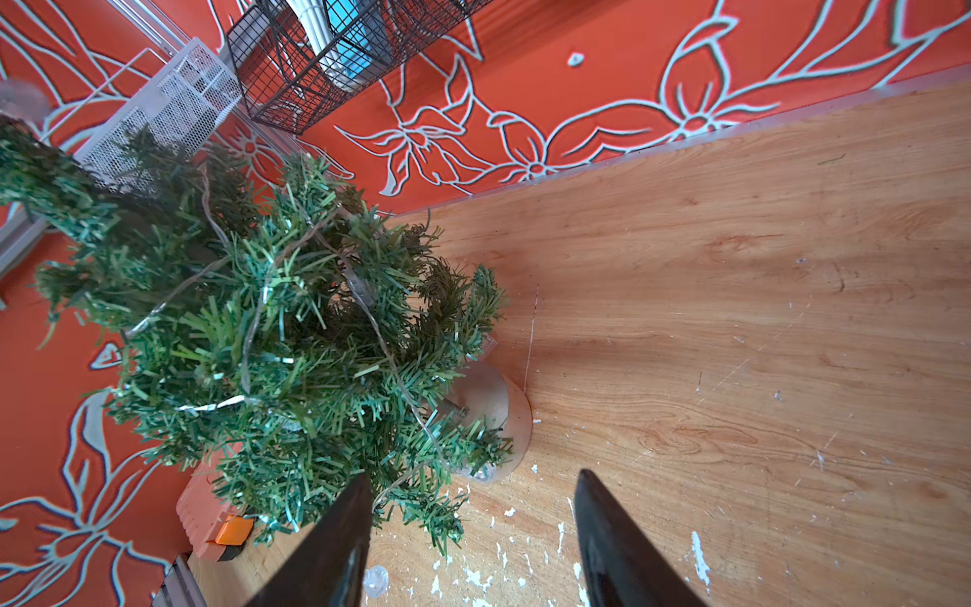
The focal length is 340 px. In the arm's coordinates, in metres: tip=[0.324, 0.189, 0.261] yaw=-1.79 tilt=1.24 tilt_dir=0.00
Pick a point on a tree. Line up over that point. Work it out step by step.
Tree: pixel (295, 319)
Spot straight below the gripper: (656, 568)
Offset right in the picture ≈ -0.095 m
Offset up in the picture ≈ 0.079 m
Picture right, in the arm's axes = (cos(yaw), sin(yaw)) = (cos(-1.79), sin(-1.79)) = (-0.217, -0.976)
Picture up, in the arm's axes = (-sin(yaw), cos(yaw)) = (0.976, -0.217)
Move = offset right × picture right + offset up × picture up = -0.095 × (-0.217, -0.976) + 0.079 × (0.976, -0.217) = (0.098, 0.076) m
Goal = tip + move = (0.324, 0.189) + (0.098, 0.076) = (0.422, 0.265) m
Distance to move = √(0.098² + 0.076²) = 0.124 m
Lined up before the move (within 0.02 m)? 0.124 ≥ 0.02, so no
